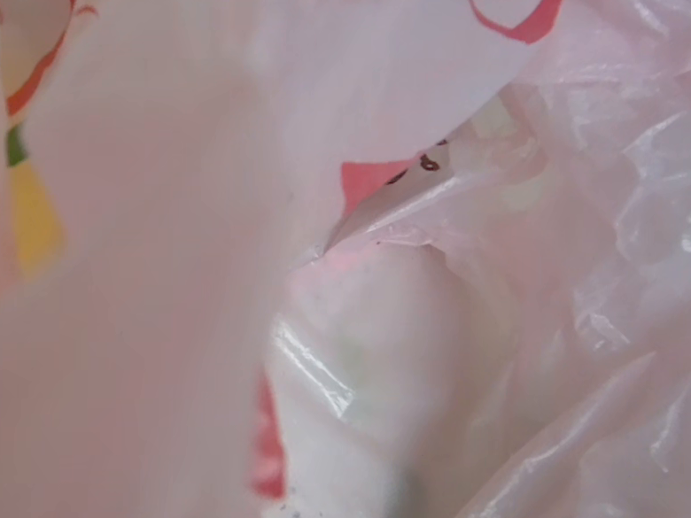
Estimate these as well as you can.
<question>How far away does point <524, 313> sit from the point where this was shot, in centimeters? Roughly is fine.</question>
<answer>~28 cm</answer>
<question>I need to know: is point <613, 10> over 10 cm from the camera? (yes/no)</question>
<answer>yes</answer>
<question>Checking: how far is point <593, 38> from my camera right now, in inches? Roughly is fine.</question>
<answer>~9 in</answer>
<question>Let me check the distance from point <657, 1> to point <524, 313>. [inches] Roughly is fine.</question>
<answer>~4 in</answer>
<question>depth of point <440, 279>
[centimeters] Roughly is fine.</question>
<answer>~31 cm</answer>
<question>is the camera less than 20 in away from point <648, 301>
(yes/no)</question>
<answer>yes</answer>
